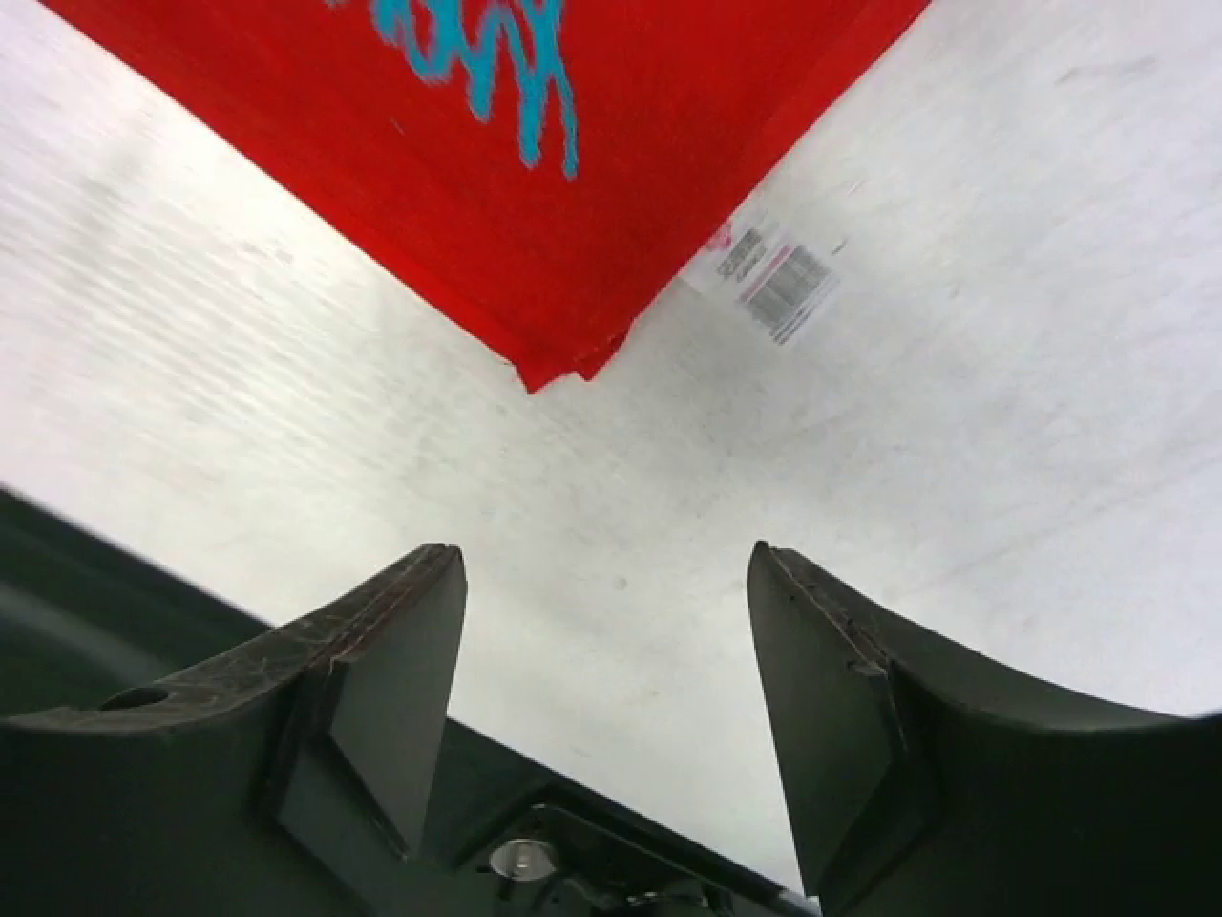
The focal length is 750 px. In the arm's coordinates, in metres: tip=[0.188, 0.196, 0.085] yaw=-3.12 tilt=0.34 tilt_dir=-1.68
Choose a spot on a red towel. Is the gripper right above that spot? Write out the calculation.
Red towel: at (531, 157)
Spot straight below the gripper: (583, 371)
Offset right in the image ≈ -0.013 m
Offset up in the image ≈ 0.060 m
Image right, in the arm's axes = (cos(yaw), sin(yaw)) = (cos(-3.12), sin(-3.12)) = (-1.000, -0.022)
Image up, in the arm's axes = (-sin(yaw), cos(yaw)) = (0.022, -1.000)
Move = offset right × image right + offset up × image up = -0.013 × (-1.000, -0.022) + 0.060 × (0.022, -1.000) = (0.014, -0.060) m
New position = tip + move = (0.188, 0.196) + (0.014, -0.060) = (0.202, 0.136) m
Length of the move = √(0.014² + (-0.060)²) = 0.062 m
Lined up (within 0.02 m)? 0.062 ≥ 0.02, so no
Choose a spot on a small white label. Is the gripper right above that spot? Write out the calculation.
Small white label: at (757, 268)
Spot straight below the gripper: (583, 371)
Offset right in the image ≈ 0.049 m
Offset up in the image ≈ 0.031 m
Image right, in the arm's axes = (cos(yaw), sin(yaw)) = (cos(-3.12), sin(-3.12)) = (-1.000, -0.022)
Image up, in the arm's axes = (-sin(yaw), cos(yaw)) = (0.022, -1.000)
Move = offset right × image right + offset up × image up = 0.049 × (-1.000, -0.022) + 0.031 × (0.022, -1.000) = (-0.048, -0.032) m
New position = tip + move = (0.188, 0.196) + (-0.048, -0.032) = (0.140, 0.164) m
Length of the move = √((-0.048)² + (-0.032)²) = 0.058 m
Lined up (within 0.02 m)? 0.058 ≥ 0.02, so no
